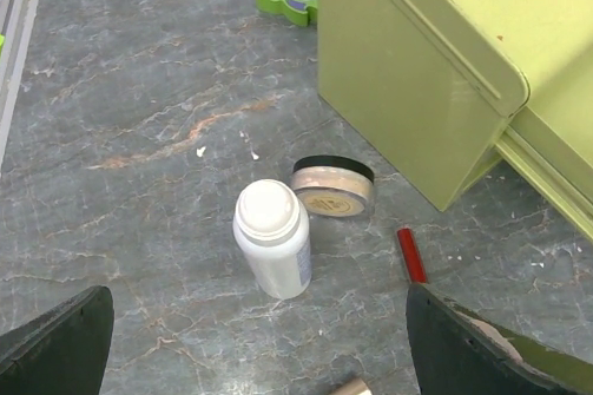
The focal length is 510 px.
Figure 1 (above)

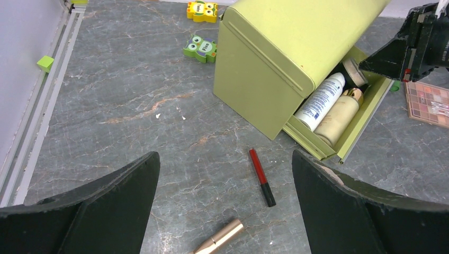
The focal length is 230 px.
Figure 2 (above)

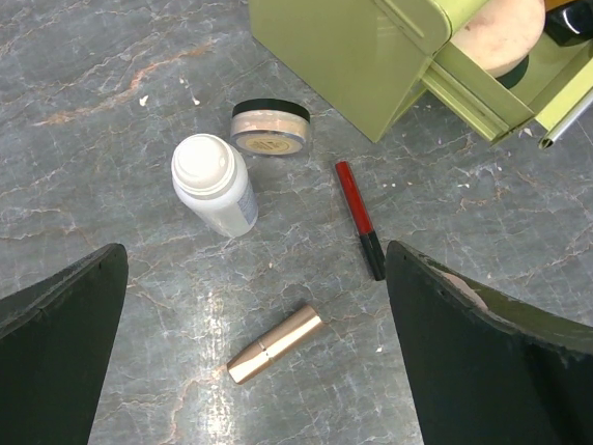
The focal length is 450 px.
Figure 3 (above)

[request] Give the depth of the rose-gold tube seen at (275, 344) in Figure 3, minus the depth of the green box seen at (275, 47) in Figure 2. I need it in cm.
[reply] 6.7 cm.
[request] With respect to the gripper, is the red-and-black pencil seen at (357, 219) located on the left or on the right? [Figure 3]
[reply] Right.
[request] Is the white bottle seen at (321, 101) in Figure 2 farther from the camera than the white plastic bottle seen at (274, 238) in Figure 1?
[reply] Yes.
